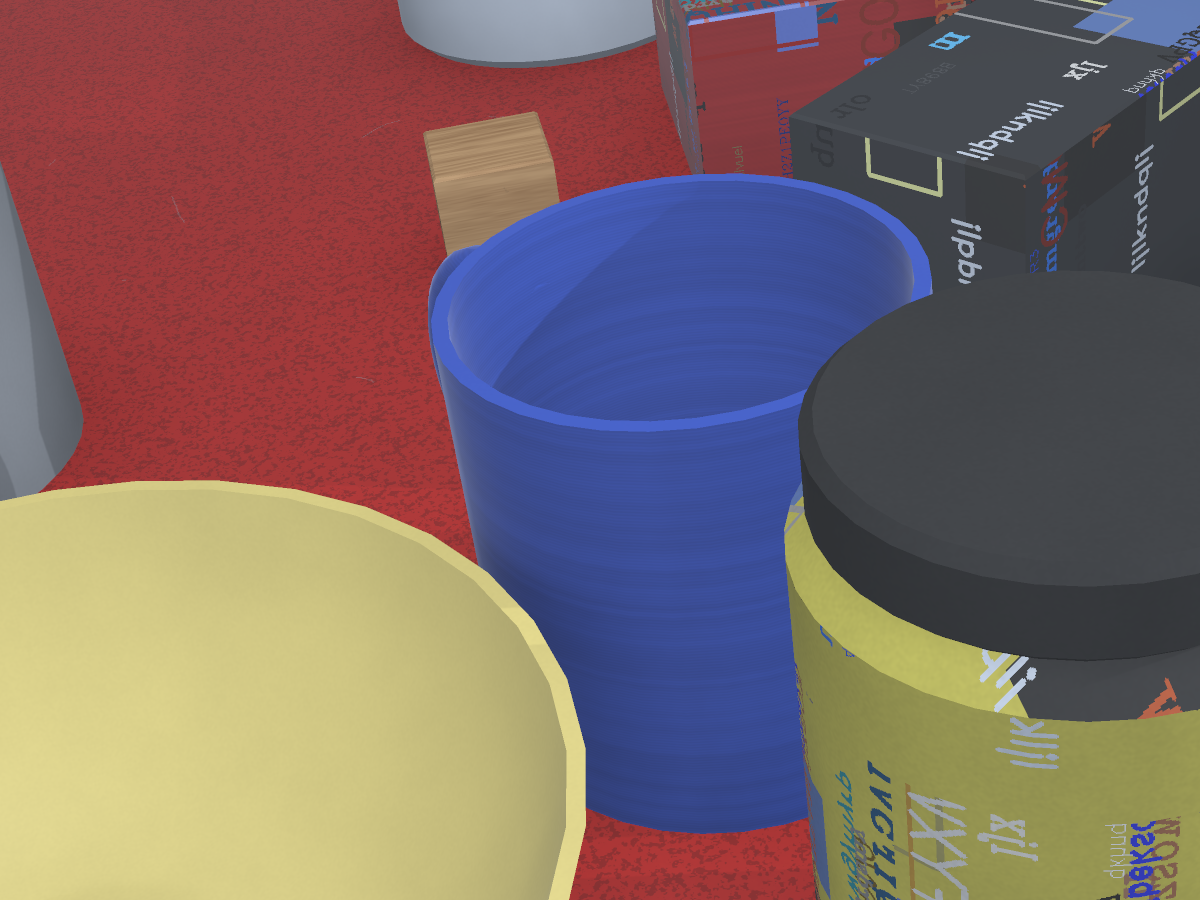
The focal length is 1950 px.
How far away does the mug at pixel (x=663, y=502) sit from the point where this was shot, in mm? 322 mm
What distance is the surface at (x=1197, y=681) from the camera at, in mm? 230 mm
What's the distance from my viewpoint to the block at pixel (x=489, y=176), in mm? 533 mm
